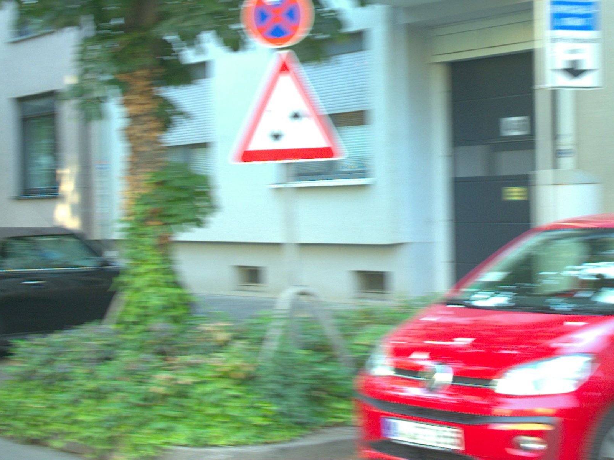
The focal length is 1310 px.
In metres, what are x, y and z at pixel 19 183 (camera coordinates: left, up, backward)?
(5.62, 0.92, -25.73)

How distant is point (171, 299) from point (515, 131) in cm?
717

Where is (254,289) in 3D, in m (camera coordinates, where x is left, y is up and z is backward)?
(0.78, -0.88, -19.62)

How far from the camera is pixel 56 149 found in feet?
84.5

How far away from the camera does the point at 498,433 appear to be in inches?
245

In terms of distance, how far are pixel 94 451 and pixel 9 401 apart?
162 cm

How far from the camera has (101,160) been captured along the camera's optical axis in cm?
2283

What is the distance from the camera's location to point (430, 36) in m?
16.3

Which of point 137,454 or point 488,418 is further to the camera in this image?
point 137,454

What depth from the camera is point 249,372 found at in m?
8.03

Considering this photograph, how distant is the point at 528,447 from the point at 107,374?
3515 mm

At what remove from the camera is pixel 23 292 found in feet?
45.2

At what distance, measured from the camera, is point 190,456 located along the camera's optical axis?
784cm

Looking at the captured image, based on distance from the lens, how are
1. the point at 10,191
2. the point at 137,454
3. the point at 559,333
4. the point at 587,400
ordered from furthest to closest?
the point at 10,191 → the point at 137,454 → the point at 559,333 → the point at 587,400

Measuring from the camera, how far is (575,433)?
6108mm

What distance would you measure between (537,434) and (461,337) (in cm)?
88

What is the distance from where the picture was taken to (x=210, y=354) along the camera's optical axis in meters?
9.05

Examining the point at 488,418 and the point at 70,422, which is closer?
the point at 488,418

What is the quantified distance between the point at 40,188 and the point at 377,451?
1948cm

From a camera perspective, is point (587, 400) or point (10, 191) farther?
point (10, 191)

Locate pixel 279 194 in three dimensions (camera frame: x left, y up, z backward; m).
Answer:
(0.39, 0.50, -18.46)

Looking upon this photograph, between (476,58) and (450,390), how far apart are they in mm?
9924

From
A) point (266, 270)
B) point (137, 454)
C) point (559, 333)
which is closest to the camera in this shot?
point (559, 333)
